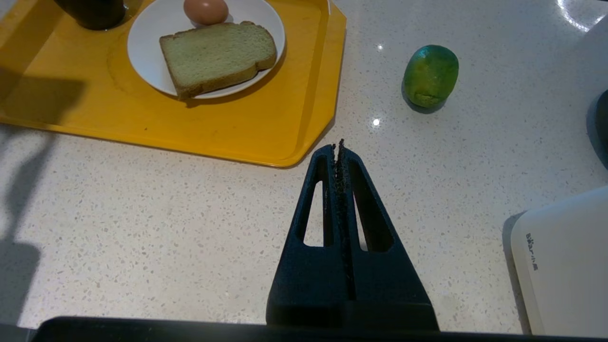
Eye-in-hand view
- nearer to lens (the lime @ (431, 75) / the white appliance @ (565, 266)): The white appliance
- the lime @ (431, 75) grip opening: 0.06 m
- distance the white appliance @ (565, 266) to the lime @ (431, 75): 0.21 m
